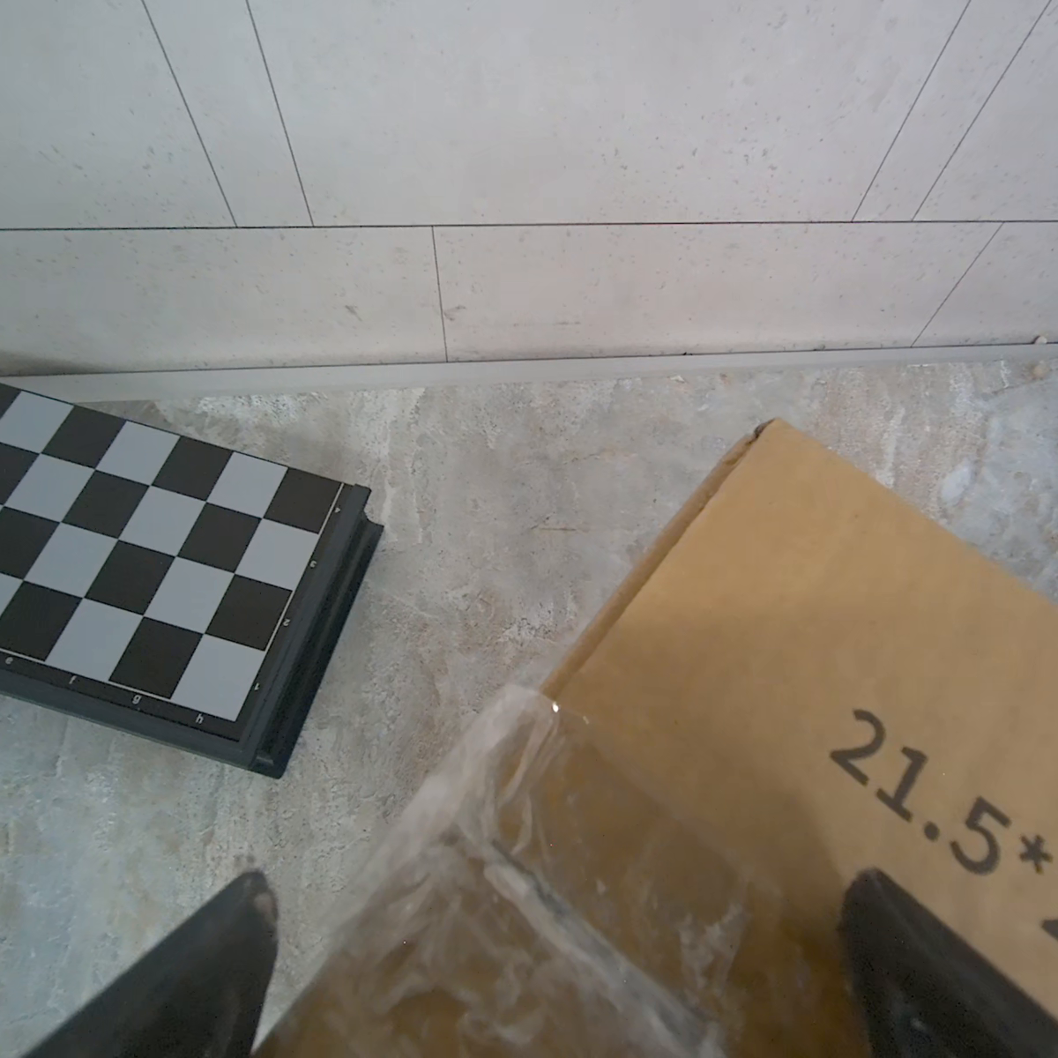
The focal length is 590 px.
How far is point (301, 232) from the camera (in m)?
0.304
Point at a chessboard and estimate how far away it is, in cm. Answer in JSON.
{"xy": [106, 567], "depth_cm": 25.8}
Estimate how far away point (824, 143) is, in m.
0.296
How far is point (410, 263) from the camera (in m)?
0.327
